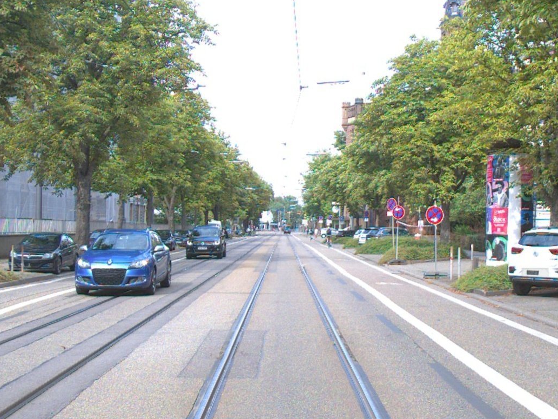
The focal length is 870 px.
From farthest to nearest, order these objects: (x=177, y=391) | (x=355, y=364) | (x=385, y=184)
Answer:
(x=385, y=184), (x=355, y=364), (x=177, y=391)

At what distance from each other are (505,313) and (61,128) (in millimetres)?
21061

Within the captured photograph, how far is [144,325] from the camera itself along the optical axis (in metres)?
13.8

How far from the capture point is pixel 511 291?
22069 mm

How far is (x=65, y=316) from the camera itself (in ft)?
50.0

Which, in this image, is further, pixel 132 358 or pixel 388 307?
pixel 388 307

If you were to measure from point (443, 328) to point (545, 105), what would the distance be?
11.8 meters

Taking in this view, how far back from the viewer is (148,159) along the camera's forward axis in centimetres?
4799

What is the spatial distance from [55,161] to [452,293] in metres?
18.9

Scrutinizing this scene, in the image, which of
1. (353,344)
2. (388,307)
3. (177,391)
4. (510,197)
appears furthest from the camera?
(510,197)

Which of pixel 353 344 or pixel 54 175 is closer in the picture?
pixel 353 344

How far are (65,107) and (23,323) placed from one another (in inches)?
793

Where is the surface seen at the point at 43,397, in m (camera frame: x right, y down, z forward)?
(-2.12, 1.62, 7.87)

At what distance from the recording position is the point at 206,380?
28.5ft

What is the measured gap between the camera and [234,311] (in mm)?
16137

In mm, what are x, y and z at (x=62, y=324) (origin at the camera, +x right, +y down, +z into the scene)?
(-3398, 1724, 13694)

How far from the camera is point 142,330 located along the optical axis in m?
13.1

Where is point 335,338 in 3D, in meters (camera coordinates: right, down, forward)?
(0.80, 1.73, 12.27)

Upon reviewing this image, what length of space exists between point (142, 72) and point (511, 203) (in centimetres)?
1504

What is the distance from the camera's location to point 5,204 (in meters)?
63.1

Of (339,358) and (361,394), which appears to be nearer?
(361,394)

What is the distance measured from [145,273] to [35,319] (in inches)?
218

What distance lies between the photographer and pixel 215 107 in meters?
65.9
